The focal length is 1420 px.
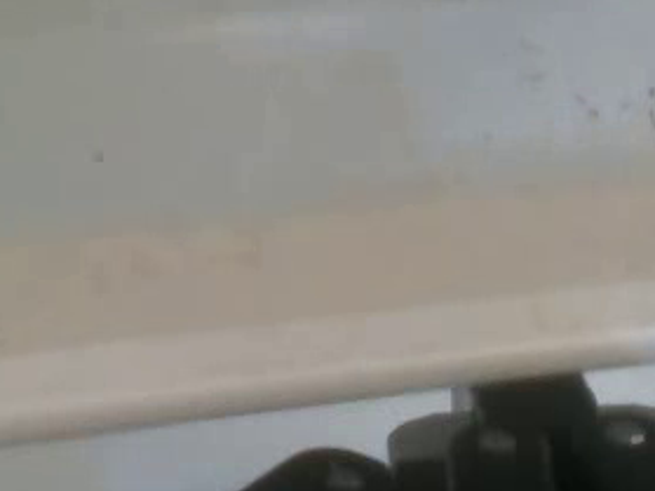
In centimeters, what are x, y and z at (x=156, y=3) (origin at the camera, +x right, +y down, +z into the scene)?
(-4.4, -6.2, 35.8)

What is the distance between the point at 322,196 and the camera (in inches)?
13.73

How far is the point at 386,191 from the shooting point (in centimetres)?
35.1

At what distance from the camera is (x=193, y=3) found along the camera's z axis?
359mm

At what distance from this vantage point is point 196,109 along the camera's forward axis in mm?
349

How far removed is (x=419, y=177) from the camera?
35.2 centimetres

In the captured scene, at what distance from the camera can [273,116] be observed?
35.1 cm

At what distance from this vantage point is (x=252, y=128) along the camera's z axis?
1.145ft

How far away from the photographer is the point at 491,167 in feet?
1.166

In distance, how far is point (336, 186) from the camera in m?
0.349
